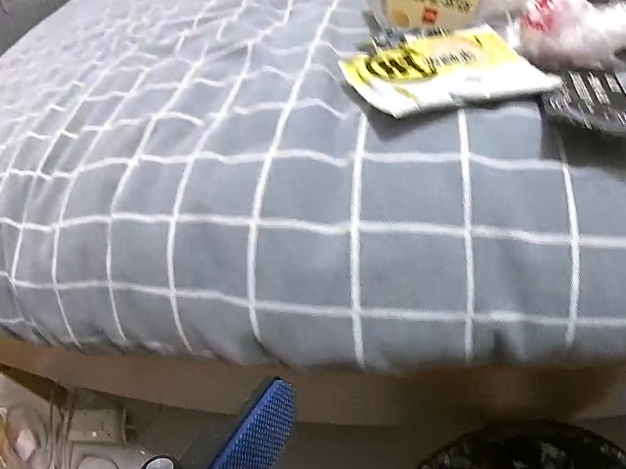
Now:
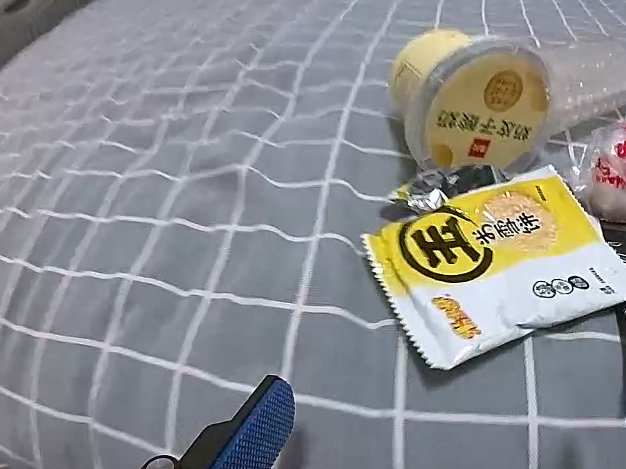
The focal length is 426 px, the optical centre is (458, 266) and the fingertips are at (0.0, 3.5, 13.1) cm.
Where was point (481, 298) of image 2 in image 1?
[425, 88]
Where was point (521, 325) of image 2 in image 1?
[455, 96]
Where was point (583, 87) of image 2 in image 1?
out of view
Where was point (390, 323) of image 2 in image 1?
[356, 110]
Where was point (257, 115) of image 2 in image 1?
[259, 20]
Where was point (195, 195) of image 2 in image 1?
[211, 66]
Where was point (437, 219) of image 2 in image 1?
[395, 54]
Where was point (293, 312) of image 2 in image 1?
[284, 108]
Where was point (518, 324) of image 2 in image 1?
[453, 96]
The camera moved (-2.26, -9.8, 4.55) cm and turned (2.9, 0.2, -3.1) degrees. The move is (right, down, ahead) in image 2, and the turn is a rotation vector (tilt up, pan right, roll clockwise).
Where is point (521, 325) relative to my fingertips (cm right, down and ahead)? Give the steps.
In image 1: (455, 96)
Lens distortion: small
Corrected for the turn = (455, 96) rotated by (-2.9, -0.2, 3.1) degrees = (462, 121)
Shift in y = 121 − 325 = -204 px
Pixels from centre = 121 − 266 = -145 px
Depth = (focal length × move down − pixels from centre × move ahead) ÷ shift = (426 × (-9.8) − (-145) × 4.55) ÷ (-204) = (-4174.8 − (-659.75)) ÷ (-204) = -3515.05 ÷ (-204) = 17.2 cm
Right of the camera = (x − centre x) × depth ÷ focal length = (521 − 458) × 17.2 ÷ 426 = 2.5 cm
Down from the camera = (y − centre y) × depth ÷ focal length = (325 − 266) × 17.2 ÷ 426 = 2.4 cm
Offset = (right, down, depth) − fingertips = (2.5, 2.4, 17.2) − (0.0, 3.5, 13.1) = (2.5, -1.1, 4.1) cm
Between the fingers? no
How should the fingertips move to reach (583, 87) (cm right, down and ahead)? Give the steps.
In image 1: out of view, so can't triangulate
Depth by eye ≈ 25.7 cm
Right of the camera ≈ 8.3 cm
Down from the camera ≈ -11.9 cm
Offset = (right, down, depth) − fingertips = (8.3, -11.9, 25.7) − (0.0, 3.5, 13.1) = (8.3, -15.4, 12.6) cm
Between the fingers? no
